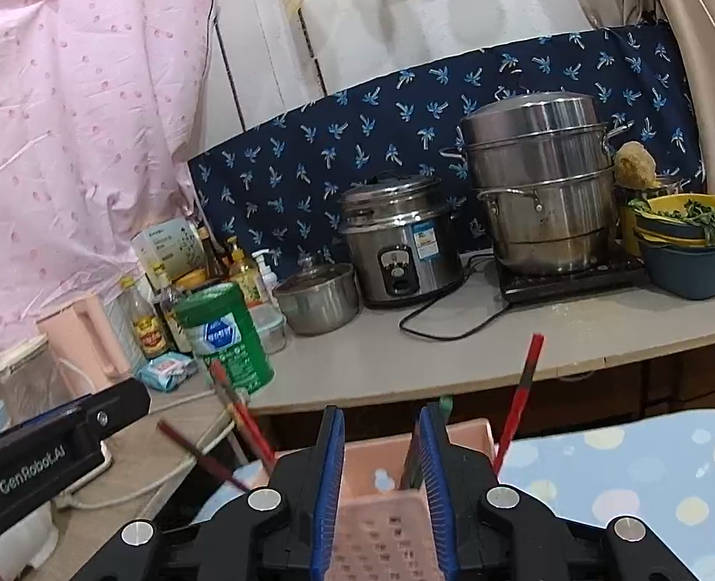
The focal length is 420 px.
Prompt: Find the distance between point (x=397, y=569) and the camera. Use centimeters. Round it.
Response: 28 centimeters

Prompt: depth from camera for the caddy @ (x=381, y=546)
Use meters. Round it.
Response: 0.27 meters

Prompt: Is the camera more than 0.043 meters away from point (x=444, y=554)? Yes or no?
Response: yes

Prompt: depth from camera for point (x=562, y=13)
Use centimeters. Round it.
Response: 90 centimeters

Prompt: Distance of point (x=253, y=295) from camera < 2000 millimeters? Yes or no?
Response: yes

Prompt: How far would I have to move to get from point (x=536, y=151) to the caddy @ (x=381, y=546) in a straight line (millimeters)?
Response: 623 millimeters

